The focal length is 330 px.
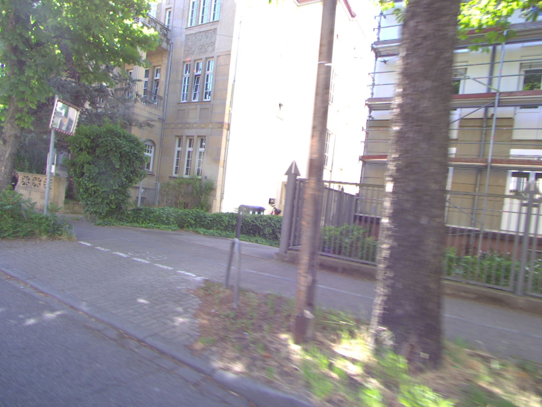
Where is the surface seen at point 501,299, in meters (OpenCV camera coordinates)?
(4.21, 1.68, 5.89)

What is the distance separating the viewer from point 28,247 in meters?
7.33

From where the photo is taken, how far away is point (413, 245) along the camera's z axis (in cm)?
288

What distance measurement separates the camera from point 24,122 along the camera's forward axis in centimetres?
868

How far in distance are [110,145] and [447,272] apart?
440 inches

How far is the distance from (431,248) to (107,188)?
11.2 metres

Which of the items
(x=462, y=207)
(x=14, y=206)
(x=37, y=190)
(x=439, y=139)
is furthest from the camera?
(x=37, y=190)

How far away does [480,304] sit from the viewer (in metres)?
5.89

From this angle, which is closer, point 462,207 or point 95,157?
point 462,207

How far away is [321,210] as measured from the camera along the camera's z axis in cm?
350

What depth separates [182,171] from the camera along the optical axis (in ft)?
61.3

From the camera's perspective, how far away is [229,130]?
57.6 feet

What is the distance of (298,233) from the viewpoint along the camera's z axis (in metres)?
8.46

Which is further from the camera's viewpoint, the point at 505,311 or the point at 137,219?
the point at 137,219

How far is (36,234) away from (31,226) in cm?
25

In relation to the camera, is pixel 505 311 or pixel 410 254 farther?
pixel 505 311

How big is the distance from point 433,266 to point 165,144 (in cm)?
1850

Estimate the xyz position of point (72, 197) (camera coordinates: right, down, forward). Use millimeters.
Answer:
(-8616, -223, 14929)

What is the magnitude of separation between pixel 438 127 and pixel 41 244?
8.23m

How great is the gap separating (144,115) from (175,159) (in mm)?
2718

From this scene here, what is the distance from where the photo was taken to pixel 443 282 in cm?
294

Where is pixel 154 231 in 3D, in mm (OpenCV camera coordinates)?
(-3871, 906, 11327)

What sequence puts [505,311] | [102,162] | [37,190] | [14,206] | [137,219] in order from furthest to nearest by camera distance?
[37,190] > [137,219] > [102,162] > [14,206] > [505,311]
